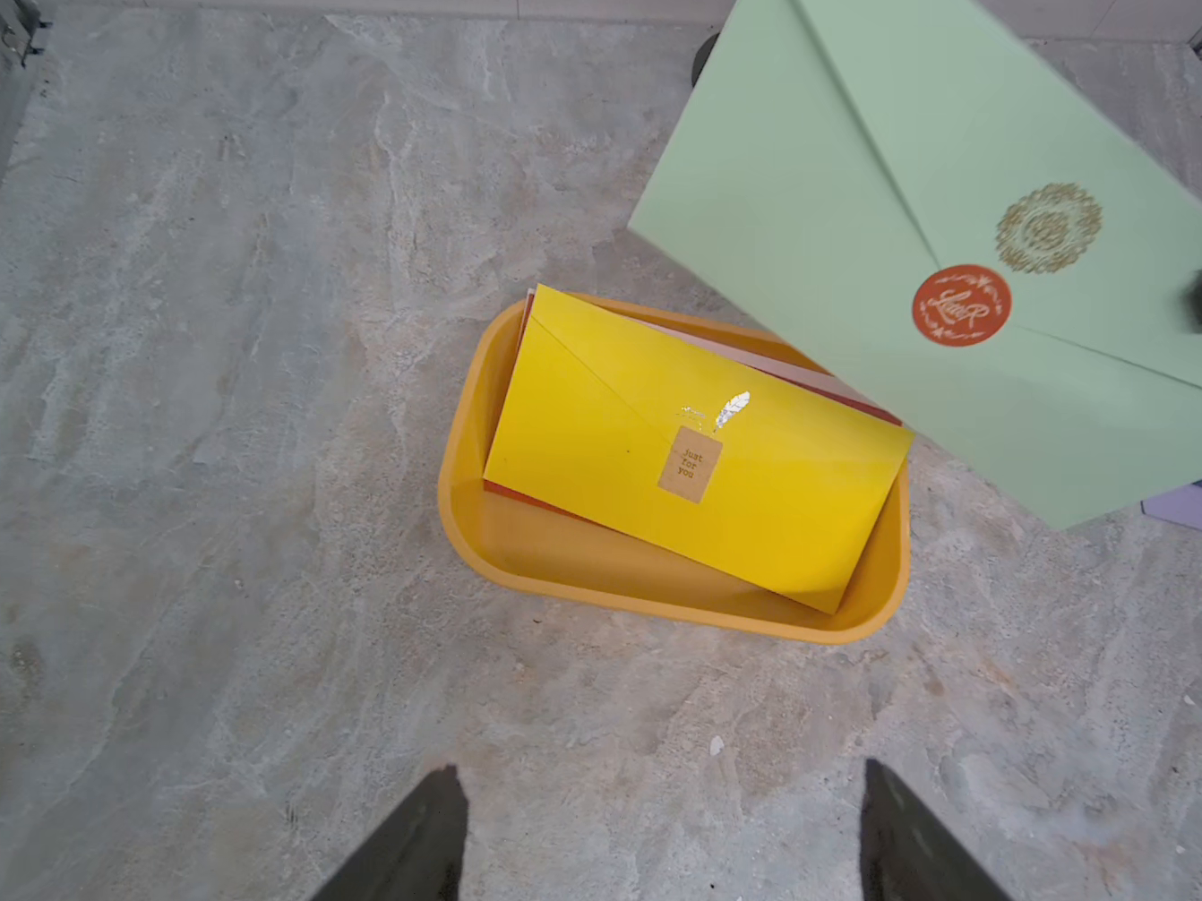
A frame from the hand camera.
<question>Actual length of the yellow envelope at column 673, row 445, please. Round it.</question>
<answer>~21 cm</answer>
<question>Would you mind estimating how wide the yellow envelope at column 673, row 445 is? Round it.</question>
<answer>~10 cm</answer>
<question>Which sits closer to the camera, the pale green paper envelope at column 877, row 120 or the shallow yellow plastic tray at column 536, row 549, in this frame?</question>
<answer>the pale green paper envelope</answer>
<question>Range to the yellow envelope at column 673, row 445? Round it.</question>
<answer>~33 cm</answer>
